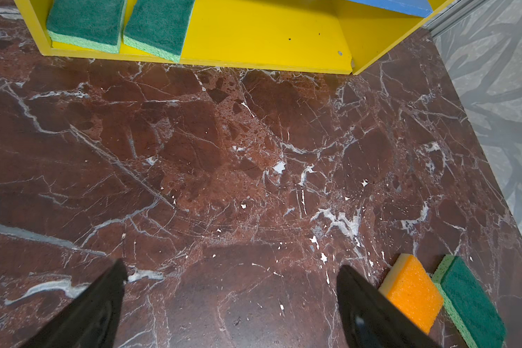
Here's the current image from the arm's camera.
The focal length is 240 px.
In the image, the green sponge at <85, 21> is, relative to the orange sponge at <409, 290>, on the left.
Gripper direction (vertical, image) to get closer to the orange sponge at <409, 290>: down.
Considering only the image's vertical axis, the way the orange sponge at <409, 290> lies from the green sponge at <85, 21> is down.
